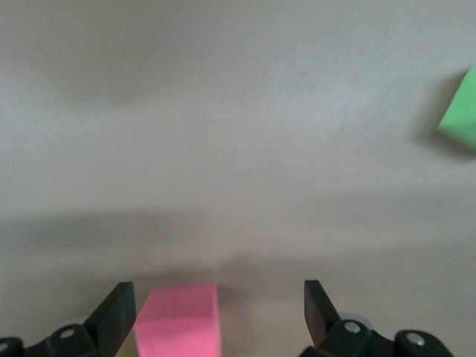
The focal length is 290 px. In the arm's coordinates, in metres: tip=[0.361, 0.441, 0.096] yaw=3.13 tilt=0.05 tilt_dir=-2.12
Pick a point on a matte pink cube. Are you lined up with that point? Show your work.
Matte pink cube: pixel (181, 320)
Spot straight below the gripper: (224, 236)
Gap right in the picture ≈ -0.030 m
Gap up in the picture ≈ -0.044 m
Picture right, in the arm's axes = (cos(yaw), sin(yaw)) = (cos(3.13), sin(3.13)) = (-1.000, 0.012)
Picture up, in the arm's axes = (-sin(yaw), cos(yaw)) = (-0.012, -1.000)
Move = gap right × picture right + gap up × picture up = -0.030 × (-1.000, 0.012) + (-0.044) × (-0.012, -1.000) = (0.031, 0.044) m
Goal = tip + move = (0.361, 0.441) + (0.031, 0.044) = (0.392, 0.485) m
Distance to move = √(0.031² + 0.044²) = 0.054 m
Lined up (within 0.02 m)? 0.054 ≥ 0.02, so no
